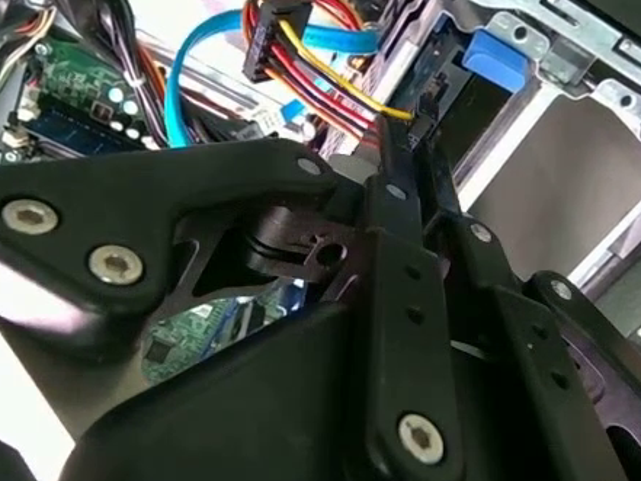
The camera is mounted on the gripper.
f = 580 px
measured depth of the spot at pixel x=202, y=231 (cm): 10
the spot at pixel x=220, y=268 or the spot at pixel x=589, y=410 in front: spot at pixel x=589, y=410
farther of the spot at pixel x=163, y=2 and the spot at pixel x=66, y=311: spot at pixel x=163, y=2
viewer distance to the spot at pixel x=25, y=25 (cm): 27
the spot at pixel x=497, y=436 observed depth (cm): 8
